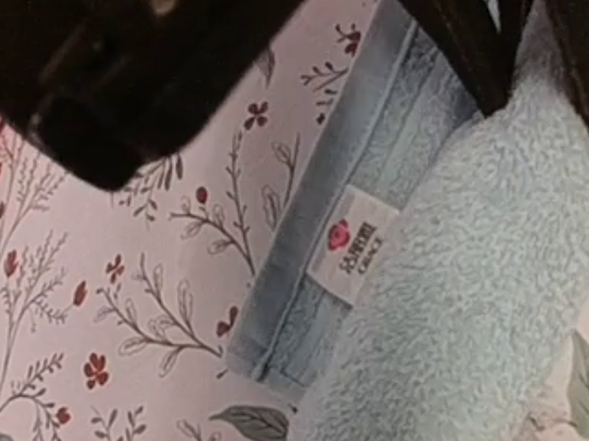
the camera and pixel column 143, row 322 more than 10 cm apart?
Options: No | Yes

Yes

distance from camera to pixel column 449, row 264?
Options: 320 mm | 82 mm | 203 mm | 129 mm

129 mm

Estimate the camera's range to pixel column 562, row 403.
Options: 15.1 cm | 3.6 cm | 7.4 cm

15.1 cm

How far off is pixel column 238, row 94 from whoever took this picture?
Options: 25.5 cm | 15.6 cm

25.5 cm

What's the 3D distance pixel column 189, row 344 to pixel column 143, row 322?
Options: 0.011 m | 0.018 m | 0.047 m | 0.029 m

0.029 m

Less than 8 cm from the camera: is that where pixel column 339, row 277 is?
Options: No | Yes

No

